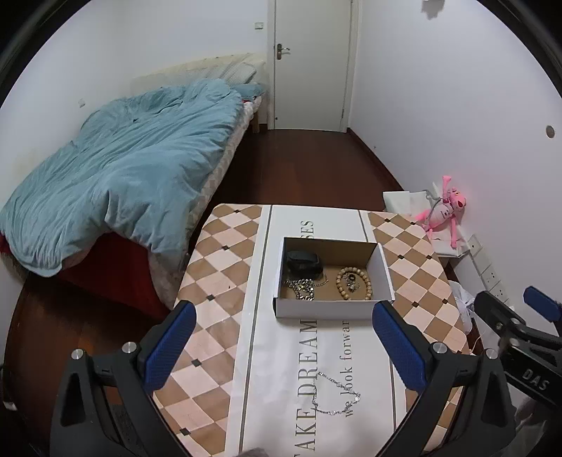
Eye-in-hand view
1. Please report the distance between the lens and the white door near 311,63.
about 170.7 centimeters
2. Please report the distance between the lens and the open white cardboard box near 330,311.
about 31.4 centimeters
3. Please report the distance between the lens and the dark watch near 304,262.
about 36.7 centimeters
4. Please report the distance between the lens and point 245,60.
about 157.6 centimeters
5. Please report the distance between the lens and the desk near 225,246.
about 45.0 centimeters
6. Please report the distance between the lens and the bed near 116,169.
about 36.9 centimeters
